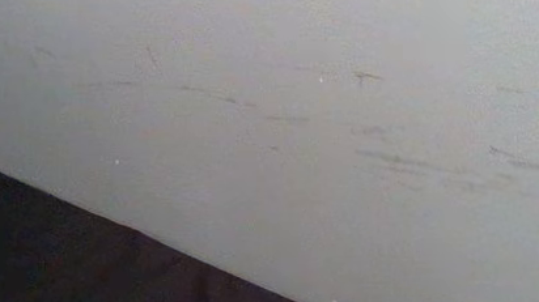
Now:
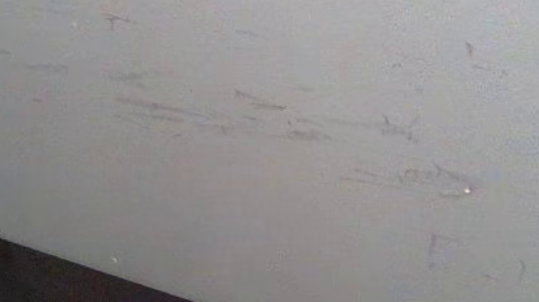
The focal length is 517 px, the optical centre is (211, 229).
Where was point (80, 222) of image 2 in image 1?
[305, 264]
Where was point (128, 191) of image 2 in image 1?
[359, 239]
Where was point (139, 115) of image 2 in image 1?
[379, 167]
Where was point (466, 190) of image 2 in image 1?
out of view
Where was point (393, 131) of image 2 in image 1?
out of view
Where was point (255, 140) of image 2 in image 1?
[509, 198]
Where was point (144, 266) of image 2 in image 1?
out of view
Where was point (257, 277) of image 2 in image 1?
out of view
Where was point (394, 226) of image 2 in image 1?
out of view
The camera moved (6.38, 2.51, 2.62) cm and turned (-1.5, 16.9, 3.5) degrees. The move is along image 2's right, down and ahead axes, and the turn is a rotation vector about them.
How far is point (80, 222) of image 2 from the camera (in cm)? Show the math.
Match in image 1: (305, 264)
Lens distortion: small
With the camera's turn undone = (305, 264) rotated by (1.5, -16.9, -3.5) degrees = (153, 249)
Parallax in x = 153 - 80 = 73 px
Pixels from centre = 153 - 211 = -58 px
Depth = (focal length * move right - pixels from centre * move ahead) / parallax = (517 * 6.38 - (-58) * 2.62) / 73 = (3298.46 - (-151.96)) / 73 = 3450.42 / 73 = 47.3 cm
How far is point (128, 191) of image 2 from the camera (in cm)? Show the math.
Match in image 1: (359, 239)
Lens distortion: small
With the camera's turn undone = (359, 239) rotated by (1.5, -16.9, -3.5) degrees = (203, 221)
Parallax in x = 203 - 128 = 75 px
Pixels from centre = 203 - 211 = -8 px
Depth = (focal length * move right - pixels from centre * move ahead) / parallax = (517 * 6.38 - (-8) * 2.62) / 75 = (3298.46 - (-20.96)) / 75 = 3319.42 / 75 = 44.3 cm
